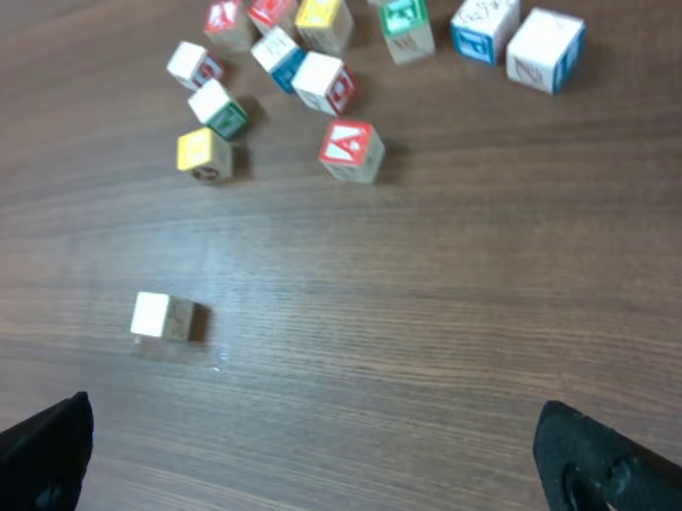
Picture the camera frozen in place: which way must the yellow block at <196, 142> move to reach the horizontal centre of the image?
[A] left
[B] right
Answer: [B]
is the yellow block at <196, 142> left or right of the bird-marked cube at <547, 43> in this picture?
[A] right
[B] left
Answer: [B]
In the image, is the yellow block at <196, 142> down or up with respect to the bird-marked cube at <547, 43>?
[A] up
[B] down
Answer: [B]
